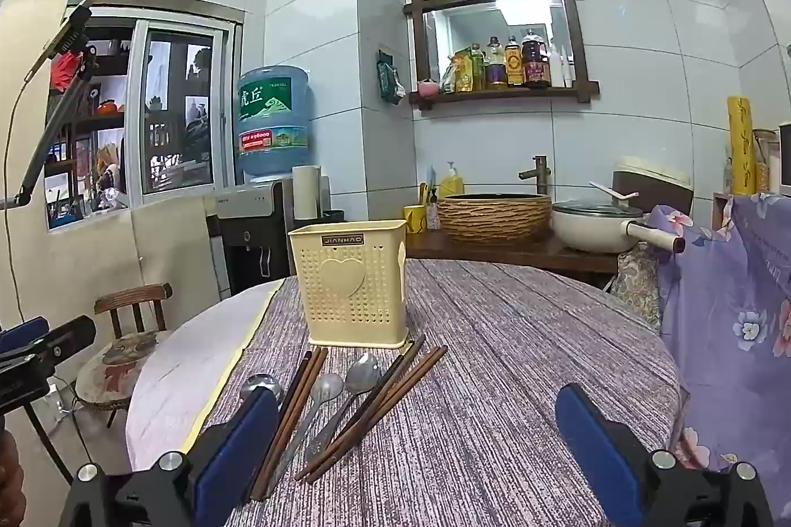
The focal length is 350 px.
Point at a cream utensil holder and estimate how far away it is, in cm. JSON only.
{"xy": [350, 266], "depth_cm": 40.5}
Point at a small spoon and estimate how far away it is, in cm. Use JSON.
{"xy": [363, 375], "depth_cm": 34.8}
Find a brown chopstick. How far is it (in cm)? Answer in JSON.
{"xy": [291, 417], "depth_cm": 29.3}
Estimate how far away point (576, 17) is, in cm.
91.7
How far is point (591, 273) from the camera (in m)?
0.86
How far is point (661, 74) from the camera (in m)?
0.87
